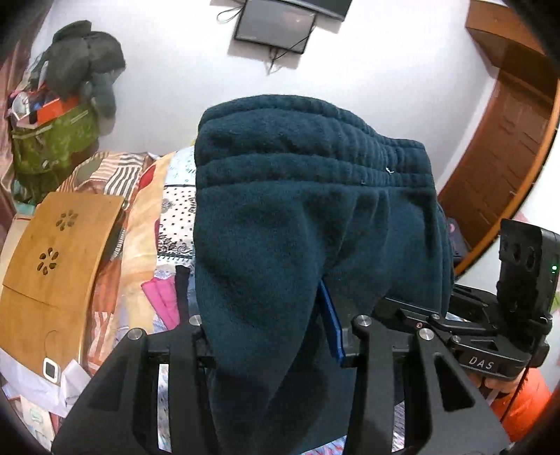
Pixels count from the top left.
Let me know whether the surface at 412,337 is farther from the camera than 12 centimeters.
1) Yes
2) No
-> 2
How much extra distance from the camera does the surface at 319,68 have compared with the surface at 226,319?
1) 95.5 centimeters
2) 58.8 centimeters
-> 1
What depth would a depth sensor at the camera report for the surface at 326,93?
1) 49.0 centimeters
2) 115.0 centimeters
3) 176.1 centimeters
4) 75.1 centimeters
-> 2
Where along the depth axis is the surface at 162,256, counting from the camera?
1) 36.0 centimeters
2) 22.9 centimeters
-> 1
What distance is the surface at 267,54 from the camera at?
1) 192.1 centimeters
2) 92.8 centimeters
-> 2
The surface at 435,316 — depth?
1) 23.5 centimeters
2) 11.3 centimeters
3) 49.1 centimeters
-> 2
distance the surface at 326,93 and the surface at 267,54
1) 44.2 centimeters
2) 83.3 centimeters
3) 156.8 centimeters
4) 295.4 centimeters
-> 1
